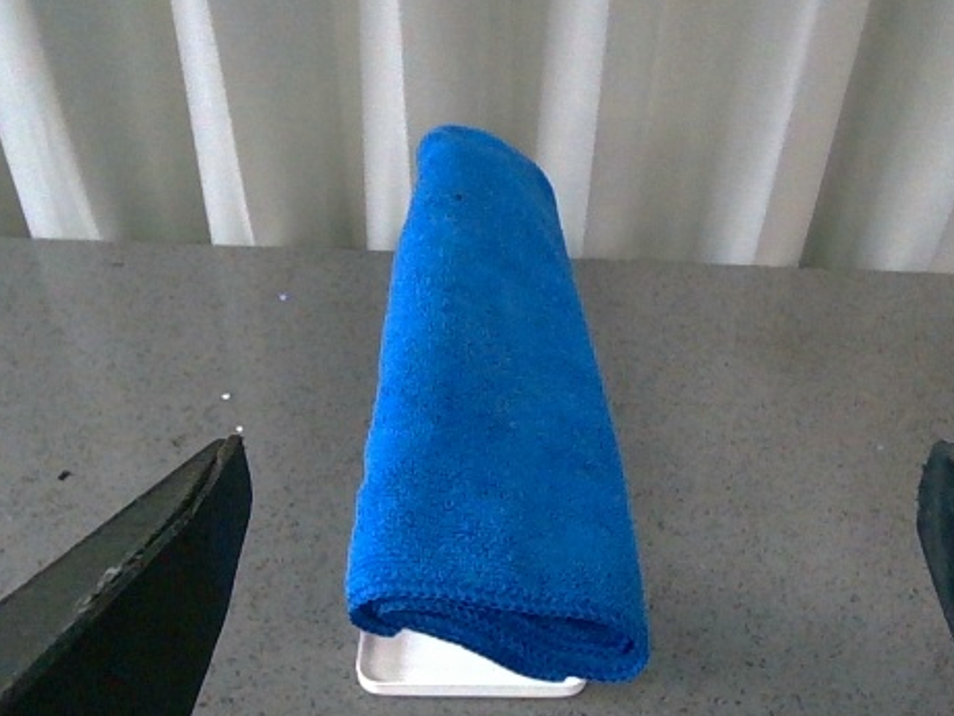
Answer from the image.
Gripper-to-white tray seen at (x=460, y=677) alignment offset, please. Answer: 2.7 cm left, 26.8 cm down
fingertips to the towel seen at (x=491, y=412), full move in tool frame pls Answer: 1.2 cm left, 13.5 cm down, 18.7 cm forward
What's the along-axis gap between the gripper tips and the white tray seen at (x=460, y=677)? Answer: Around 16.2 cm
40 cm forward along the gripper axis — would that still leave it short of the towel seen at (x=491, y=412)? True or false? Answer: False
